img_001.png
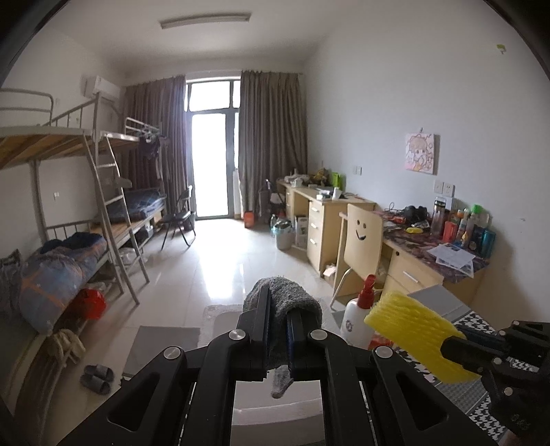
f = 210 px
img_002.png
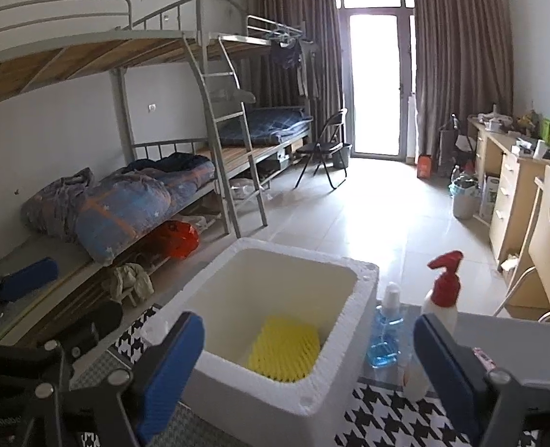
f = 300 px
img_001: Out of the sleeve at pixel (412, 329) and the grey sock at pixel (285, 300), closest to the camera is the grey sock.
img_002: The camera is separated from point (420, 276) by 1.6 metres.
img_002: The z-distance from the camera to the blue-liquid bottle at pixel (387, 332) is 0.3 metres.
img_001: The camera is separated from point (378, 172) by 1.7 metres.
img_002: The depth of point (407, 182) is 2.9 metres.
